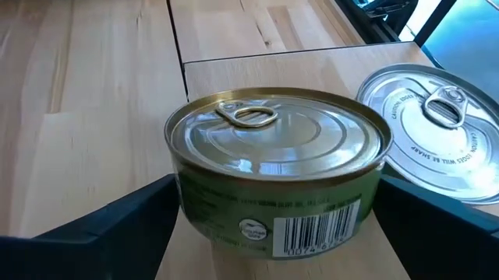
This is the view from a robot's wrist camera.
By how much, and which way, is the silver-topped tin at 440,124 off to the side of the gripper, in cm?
8.5 centimetres right

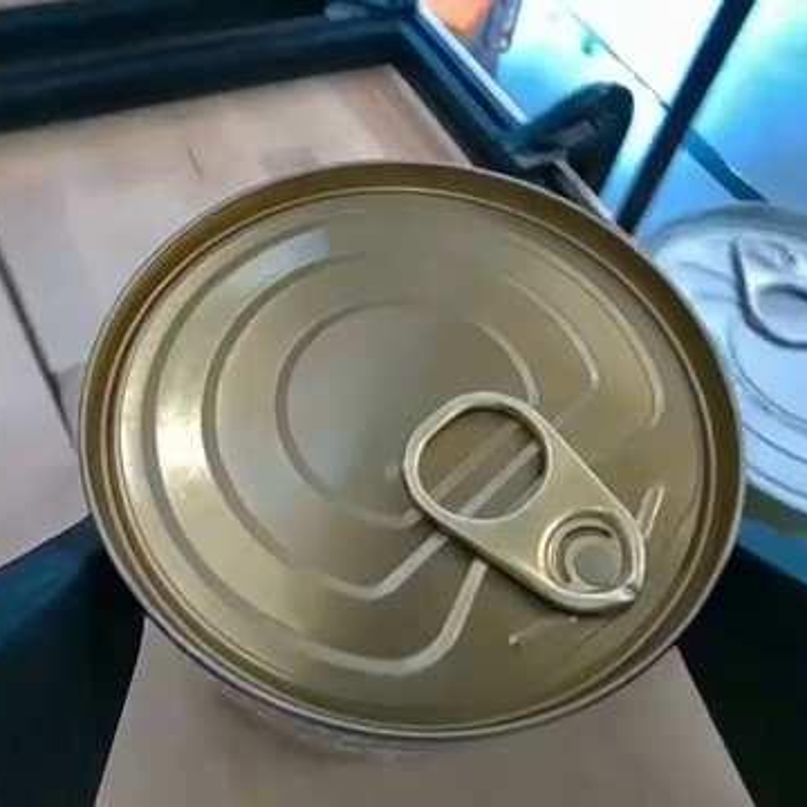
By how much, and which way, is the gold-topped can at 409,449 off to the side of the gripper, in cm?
0.2 centimetres left

